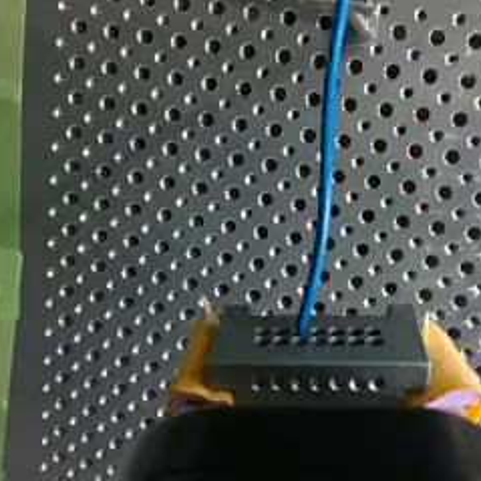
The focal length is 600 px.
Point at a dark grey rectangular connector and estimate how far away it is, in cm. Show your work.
Pixel: (359, 363)
Endpoints: (210, 356), (427, 356)
Size in the image = 427 - 210 = 217 px
Physical size ≈ 4.1 cm
Distance = focal length * physical size / size in the image = 600 * 4.1 / 217 = 11.3 cm
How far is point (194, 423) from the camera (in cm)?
8.2
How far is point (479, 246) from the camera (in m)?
0.34
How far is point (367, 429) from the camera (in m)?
0.08
